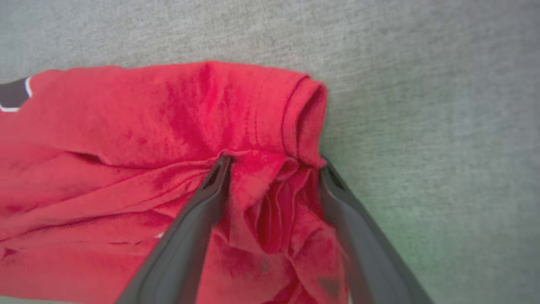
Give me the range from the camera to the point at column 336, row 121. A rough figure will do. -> about 88 mm
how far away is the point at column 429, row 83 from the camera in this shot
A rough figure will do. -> about 79 mm
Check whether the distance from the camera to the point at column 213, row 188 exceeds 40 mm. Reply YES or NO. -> YES
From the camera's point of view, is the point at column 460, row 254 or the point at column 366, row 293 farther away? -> the point at column 460, row 254
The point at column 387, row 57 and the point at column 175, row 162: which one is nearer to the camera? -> the point at column 387, row 57
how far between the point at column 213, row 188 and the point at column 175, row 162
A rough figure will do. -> about 31 mm
